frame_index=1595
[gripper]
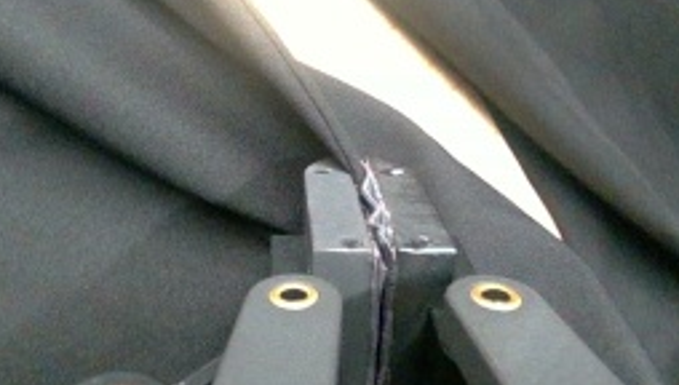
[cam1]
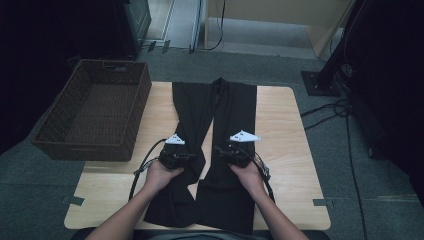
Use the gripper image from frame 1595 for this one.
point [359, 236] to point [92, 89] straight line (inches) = 3
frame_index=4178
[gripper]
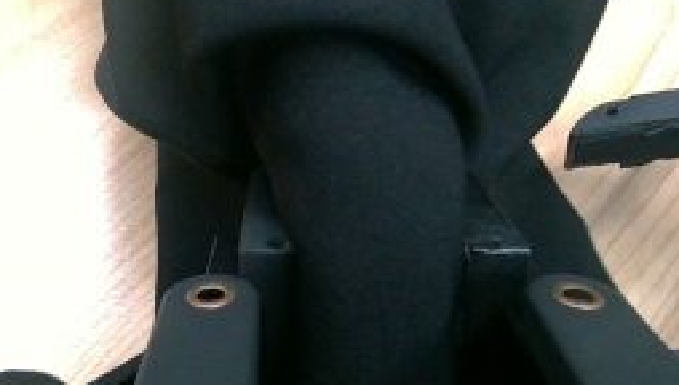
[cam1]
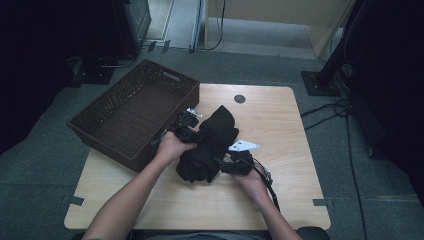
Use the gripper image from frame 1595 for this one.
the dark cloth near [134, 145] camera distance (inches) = 5
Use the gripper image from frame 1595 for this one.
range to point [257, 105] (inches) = 5
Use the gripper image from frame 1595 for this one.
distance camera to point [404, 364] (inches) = 3
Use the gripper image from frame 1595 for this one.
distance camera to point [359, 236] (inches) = 3
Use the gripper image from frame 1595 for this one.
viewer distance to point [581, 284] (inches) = 5
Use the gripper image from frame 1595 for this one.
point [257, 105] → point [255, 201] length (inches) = 1
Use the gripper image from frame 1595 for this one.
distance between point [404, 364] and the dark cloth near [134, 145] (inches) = 3
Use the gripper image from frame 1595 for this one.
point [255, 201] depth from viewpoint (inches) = 5
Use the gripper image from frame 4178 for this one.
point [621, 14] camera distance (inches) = 9
